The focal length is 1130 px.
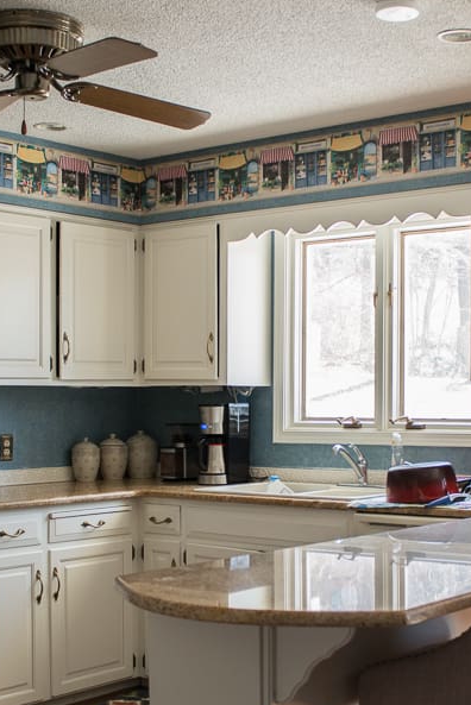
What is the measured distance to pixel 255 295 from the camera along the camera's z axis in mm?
5405

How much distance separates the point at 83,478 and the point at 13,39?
8.03 feet

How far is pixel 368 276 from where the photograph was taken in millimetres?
5181

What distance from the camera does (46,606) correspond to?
4601 millimetres

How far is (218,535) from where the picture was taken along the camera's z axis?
15.6 ft

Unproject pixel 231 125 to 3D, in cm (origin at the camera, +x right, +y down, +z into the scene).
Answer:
(-1, -98, 500)

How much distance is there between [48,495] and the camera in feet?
15.5

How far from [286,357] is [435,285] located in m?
0.85

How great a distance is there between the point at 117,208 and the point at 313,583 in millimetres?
3563

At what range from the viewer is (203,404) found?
5.67 m

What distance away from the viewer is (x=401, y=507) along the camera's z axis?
4.11 meters

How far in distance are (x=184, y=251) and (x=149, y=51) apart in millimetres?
2535

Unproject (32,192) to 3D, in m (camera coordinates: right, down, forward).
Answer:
(-0.90, -0.71, 5.15)

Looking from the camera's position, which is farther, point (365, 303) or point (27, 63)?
point (365, 303)

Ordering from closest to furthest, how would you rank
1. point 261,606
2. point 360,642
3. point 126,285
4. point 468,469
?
1. point 261,606
2. point 360,642
3. point 468,469
4. point 126,285

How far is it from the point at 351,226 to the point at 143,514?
61.8 inches

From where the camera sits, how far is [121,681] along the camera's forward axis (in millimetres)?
4936

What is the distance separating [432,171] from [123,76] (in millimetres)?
1307

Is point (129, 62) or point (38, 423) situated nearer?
point (129, 62)

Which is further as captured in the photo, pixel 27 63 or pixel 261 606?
pixel 27 63

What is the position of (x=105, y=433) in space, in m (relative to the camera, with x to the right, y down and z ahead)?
(-0.66, 0.41, 5.78)

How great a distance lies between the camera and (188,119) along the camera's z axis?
3517mm

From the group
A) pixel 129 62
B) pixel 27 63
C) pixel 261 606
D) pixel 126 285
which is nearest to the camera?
pixel 261 606
